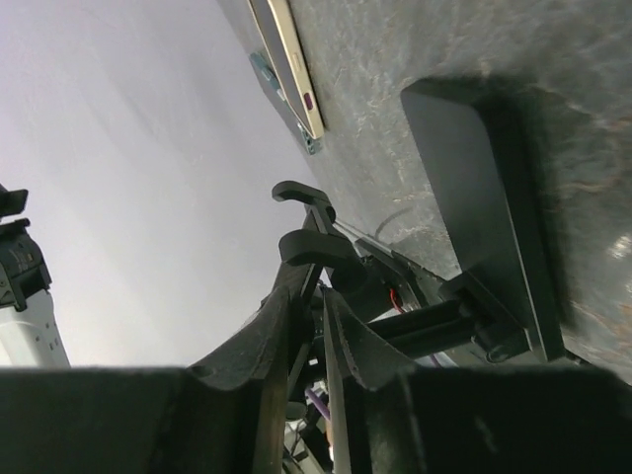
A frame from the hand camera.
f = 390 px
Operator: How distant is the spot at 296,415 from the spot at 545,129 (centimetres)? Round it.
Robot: 13
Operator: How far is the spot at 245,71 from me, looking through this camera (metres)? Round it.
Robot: 0.68
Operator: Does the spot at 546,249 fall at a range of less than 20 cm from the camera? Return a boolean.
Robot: True
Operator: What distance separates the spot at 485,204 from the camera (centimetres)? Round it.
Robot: 14
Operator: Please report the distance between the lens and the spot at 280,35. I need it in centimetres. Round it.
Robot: 28
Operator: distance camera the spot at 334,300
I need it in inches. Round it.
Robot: 5
